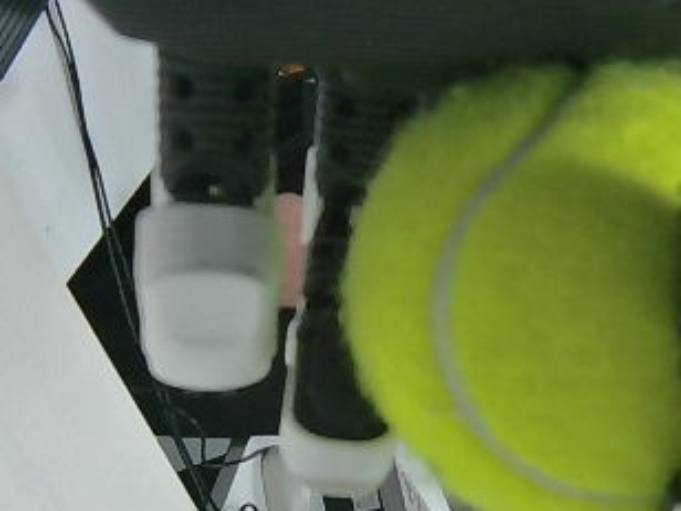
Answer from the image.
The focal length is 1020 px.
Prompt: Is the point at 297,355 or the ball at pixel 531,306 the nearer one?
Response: The ball at pixel 531,306

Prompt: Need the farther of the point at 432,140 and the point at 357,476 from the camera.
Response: The point at 357,476

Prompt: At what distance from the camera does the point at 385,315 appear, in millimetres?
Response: 112 mm

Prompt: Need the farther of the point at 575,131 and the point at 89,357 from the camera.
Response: The point at 89,357

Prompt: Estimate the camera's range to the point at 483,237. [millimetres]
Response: 104 mm

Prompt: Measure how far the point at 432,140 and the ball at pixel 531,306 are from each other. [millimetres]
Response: 21 mm

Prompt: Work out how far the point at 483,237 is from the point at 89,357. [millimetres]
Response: 496 mm

